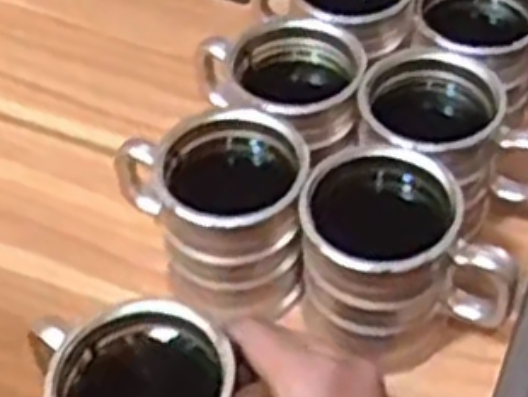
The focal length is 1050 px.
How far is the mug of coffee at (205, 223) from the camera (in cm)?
53.0
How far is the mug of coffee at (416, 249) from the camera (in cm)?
51.2
